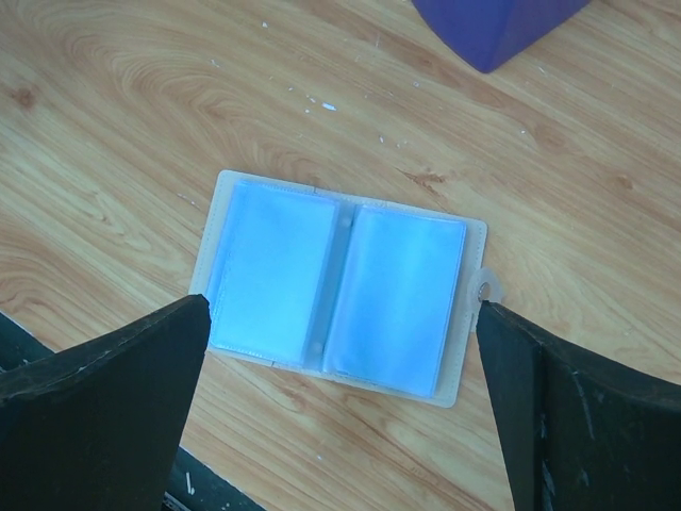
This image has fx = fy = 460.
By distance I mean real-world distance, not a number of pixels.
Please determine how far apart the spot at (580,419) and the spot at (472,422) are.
approx. 7.1 inches
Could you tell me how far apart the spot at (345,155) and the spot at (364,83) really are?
approx. 1.9 inches
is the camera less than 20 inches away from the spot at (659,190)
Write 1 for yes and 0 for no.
1
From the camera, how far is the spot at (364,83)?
approx. 10.9 inches
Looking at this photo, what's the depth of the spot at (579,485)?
approx. 3.0 inches
